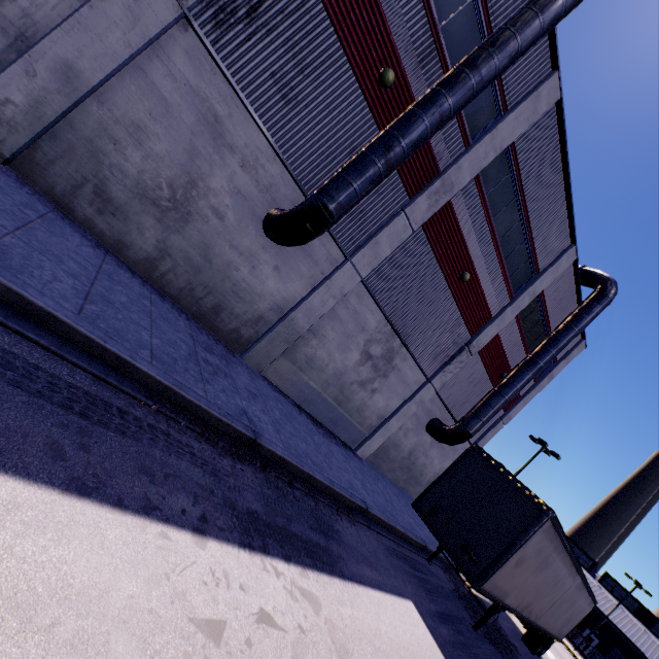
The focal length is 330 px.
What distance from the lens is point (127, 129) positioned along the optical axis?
24.3 feet

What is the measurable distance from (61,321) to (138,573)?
10.7ft

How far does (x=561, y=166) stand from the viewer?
14.0 meters

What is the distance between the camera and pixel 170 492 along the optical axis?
13.1 feet

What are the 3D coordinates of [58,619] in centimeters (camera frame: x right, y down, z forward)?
(-183, 196, 222)

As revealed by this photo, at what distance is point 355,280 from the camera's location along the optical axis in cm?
1155

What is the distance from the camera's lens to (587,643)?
133ft

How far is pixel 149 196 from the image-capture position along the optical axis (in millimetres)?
8109

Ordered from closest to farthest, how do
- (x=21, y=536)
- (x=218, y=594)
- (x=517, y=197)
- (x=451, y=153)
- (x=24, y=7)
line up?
(x=21, y=536)
(x=218, y=594)
(x=24, y=7)
(x=451, y=153)
(x=517, y=197)

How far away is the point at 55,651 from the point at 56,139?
8.79 m

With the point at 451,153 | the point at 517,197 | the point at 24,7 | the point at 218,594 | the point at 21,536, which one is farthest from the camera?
the point at 517,197

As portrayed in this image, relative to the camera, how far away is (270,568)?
445 centimetres

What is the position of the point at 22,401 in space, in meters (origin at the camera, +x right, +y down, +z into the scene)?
(-3.05, 0.71, 3.27)

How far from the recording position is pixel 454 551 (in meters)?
9.05

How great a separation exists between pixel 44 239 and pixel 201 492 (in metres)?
5.10

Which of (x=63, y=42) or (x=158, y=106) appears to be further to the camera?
(x=158, y=106)

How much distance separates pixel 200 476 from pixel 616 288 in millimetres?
21106

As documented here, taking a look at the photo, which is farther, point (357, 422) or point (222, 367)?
point (357, 422)

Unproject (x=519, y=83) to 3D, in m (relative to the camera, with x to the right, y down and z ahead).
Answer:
(6.55, -8.47, 11.37)

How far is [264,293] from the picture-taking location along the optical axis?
34.4ft

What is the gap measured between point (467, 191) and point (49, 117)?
483 inches

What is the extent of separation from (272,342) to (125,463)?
747 centimetres

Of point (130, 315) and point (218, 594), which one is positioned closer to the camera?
point (218, 594)
